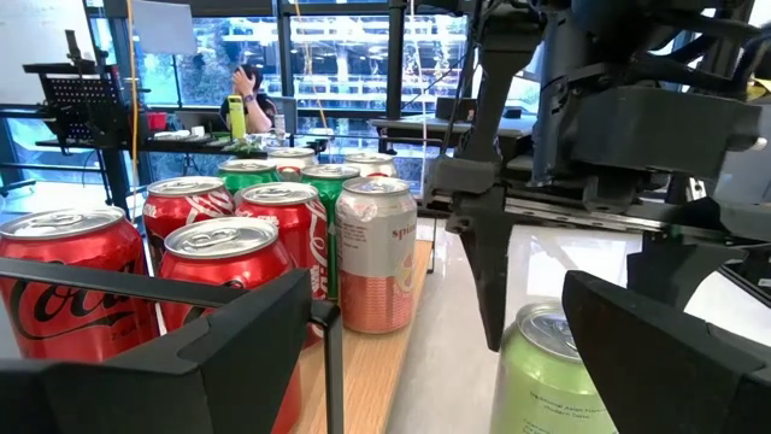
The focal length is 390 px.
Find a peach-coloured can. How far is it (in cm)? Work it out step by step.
Location: (376, 254)
Edges: (376, 176), (376, 333)
Span in the image = 333 - 176 = 157 px
True span: about 13.0 cm
Distance = focal length * true span / span in the image = 390 * 13.0 / 157 = 32.3 cm
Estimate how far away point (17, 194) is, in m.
3.177
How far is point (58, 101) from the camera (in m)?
2.677
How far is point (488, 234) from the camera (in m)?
0.205
